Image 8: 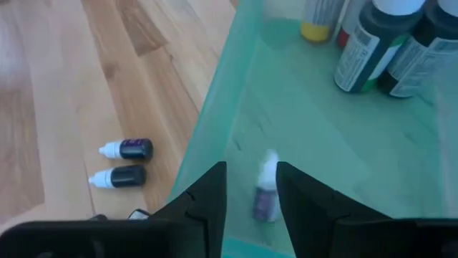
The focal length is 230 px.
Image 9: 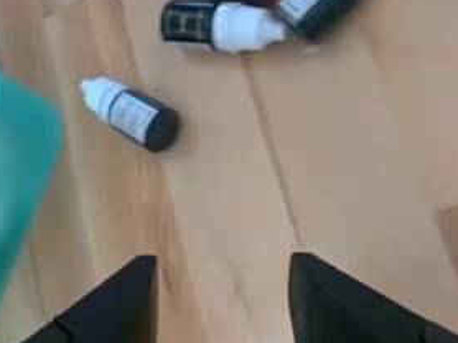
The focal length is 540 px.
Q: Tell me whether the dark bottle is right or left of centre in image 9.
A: left
